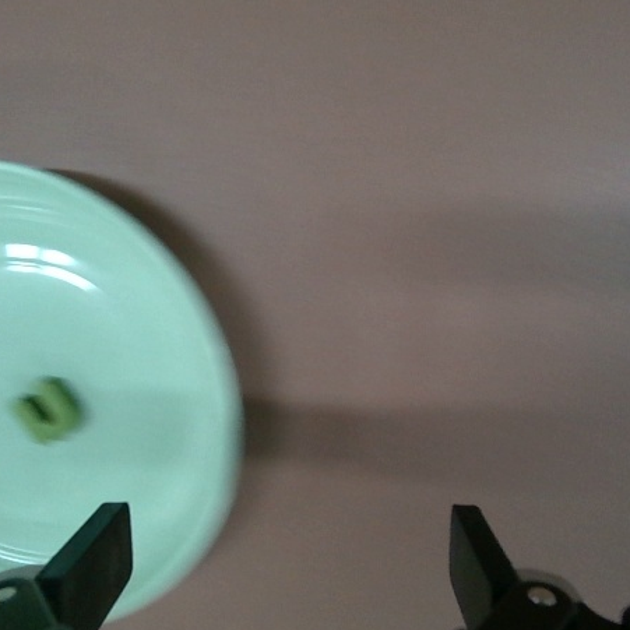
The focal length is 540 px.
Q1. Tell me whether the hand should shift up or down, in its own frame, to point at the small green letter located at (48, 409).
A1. up

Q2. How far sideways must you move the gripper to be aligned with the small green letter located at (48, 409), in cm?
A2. 10.8 centimeters left

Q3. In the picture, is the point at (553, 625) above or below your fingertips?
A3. below

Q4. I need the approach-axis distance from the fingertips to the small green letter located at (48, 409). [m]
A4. 0.068 meters

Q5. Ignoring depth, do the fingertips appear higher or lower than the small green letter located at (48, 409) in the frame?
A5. lower

